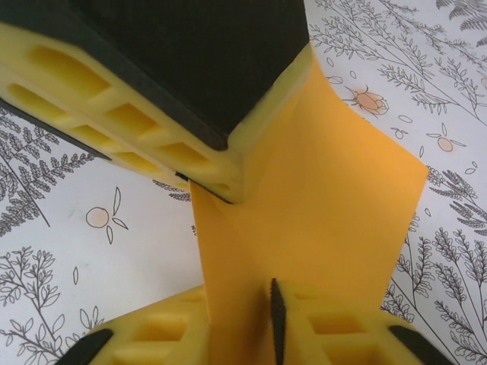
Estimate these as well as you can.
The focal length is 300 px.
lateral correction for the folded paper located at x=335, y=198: right
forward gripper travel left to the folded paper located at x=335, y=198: 1.7 in
